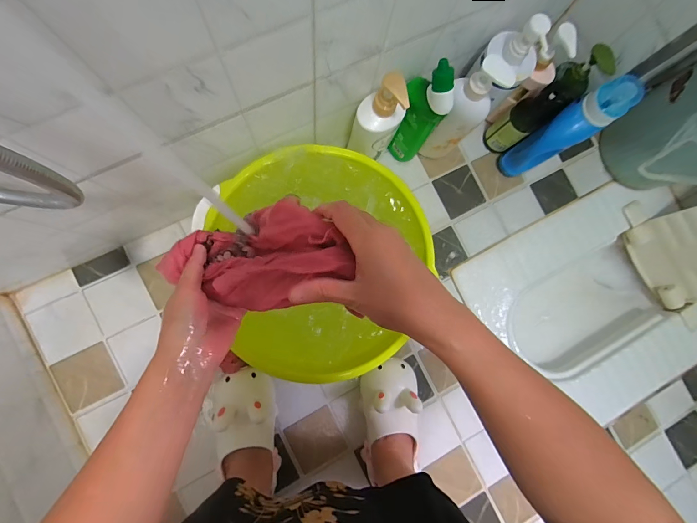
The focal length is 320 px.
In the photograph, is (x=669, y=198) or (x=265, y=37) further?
(x=669, y=198)

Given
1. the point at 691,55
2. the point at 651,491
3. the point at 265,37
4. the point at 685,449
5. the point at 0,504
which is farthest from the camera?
the point at 685,449

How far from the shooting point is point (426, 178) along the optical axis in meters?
0.703

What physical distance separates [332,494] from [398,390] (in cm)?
27.5

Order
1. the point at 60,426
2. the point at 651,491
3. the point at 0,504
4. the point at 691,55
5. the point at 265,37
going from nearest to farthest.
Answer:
the point at 651,491, the point at 265,37, the point at 0,504, the point at 60,426, the point at 691,55

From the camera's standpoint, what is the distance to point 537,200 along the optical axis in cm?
72.4

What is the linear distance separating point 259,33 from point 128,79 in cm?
12.6

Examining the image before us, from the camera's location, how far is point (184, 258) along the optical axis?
0.345m

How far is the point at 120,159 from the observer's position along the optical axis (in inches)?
14.92

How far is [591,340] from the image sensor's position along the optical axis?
30.34 inches

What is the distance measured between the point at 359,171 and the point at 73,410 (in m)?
0.641

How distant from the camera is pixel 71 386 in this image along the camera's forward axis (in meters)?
0.567

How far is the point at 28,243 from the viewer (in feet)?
1.504

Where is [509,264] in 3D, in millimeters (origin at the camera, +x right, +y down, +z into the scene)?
(352, 7, 706)

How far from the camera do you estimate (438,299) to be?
252 millimetres

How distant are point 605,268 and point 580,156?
0.310 m

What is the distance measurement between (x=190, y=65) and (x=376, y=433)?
1.947 ft

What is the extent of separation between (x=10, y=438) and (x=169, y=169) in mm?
444

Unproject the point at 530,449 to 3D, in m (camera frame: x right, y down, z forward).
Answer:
(0.134, 0.138, 0.238)

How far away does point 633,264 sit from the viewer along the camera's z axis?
815mm

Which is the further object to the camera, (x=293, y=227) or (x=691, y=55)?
(x=691, y=55)

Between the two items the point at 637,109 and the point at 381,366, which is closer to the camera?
the point at 381,366

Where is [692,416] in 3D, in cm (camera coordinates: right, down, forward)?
(77.2, 34.9, 72.7)
